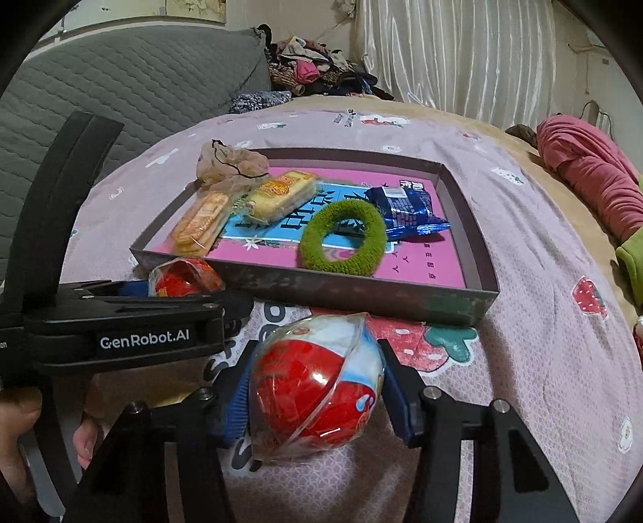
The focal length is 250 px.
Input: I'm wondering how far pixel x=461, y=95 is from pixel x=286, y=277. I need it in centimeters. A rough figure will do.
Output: 266
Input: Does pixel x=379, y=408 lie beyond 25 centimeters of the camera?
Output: nope
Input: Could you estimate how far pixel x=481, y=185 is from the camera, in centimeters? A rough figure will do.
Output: 29
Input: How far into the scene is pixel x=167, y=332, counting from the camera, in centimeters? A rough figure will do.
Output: 8
